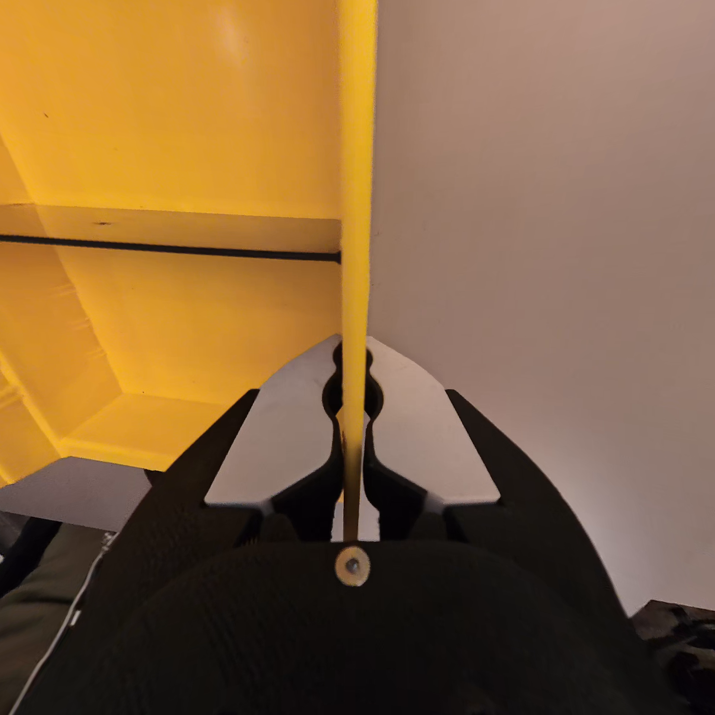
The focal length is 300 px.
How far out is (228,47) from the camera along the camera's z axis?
119 millimetres

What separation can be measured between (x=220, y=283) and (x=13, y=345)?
0.114 meters

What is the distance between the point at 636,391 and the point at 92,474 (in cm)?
46.4

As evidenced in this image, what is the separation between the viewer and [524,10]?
0.105 metres

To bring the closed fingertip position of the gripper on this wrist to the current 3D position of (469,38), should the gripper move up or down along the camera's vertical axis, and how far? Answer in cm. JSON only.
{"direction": "up", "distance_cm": 11.0}

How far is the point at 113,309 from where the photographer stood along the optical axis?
0.190 metres

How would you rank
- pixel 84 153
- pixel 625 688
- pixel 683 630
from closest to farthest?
pixel 625 688
pixel 84 153
pixel 683 630

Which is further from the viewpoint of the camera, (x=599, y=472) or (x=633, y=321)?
(x=599, y=472)

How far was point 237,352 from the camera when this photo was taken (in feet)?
0.627

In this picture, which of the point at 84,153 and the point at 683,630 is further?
the point at 683,630

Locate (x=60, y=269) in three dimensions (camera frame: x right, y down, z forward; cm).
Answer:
(-17.6, -5.2, 17.8)

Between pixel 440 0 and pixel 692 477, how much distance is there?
0.287 metres

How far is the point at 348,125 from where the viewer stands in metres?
0.059

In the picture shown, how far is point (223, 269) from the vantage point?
6.57 inches

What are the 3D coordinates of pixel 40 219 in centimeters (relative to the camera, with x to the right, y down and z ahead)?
(-16.7, -7.2, 15.8)

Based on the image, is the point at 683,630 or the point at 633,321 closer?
the point at 633,321

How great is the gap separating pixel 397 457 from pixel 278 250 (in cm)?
10.8

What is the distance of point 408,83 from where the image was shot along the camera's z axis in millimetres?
119

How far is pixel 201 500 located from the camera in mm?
65

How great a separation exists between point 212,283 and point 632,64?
20.2cm

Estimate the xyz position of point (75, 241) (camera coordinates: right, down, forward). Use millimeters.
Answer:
(-121, -49, 128)

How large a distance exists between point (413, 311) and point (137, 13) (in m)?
0.169

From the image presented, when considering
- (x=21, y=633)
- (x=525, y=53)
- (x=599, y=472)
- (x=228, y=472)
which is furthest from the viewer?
(x=21, y=633)

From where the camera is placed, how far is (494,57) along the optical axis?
0.112m

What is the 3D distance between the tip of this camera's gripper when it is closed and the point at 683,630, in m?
2.412

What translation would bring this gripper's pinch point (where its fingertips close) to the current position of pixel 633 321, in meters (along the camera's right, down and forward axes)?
(0.140, -0.011, 0.005)

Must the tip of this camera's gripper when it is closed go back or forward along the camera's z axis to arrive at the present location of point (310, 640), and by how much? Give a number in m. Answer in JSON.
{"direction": "back", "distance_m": 0.103}
